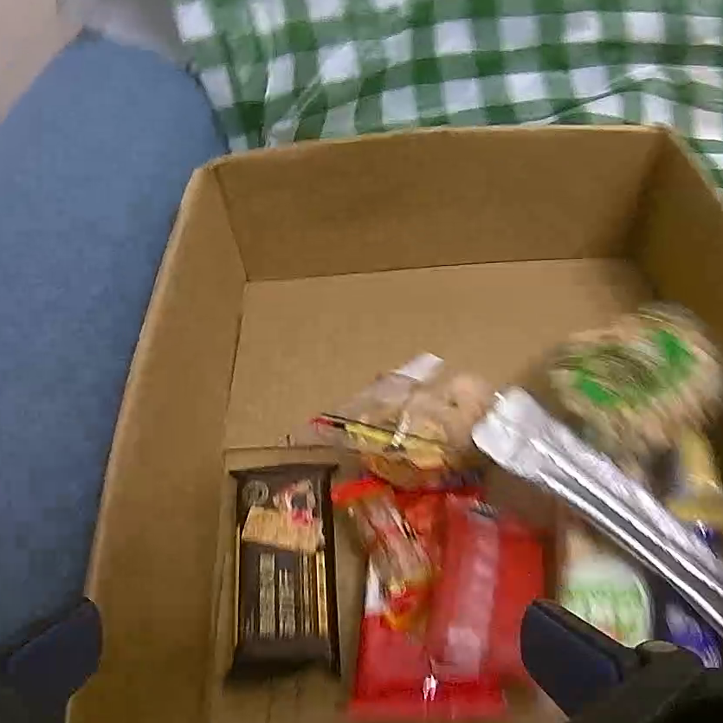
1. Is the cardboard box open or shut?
Open
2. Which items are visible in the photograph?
Cardboard box, assorted packets, checked cloth, blue surface, gripper fingers
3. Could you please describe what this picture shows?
A cardboard box holding assorted packaged items stands beside a blue surface and a green-and-white checked cloth, with dark gripper fingers visible at the lower edges.
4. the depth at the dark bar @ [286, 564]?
287 mm
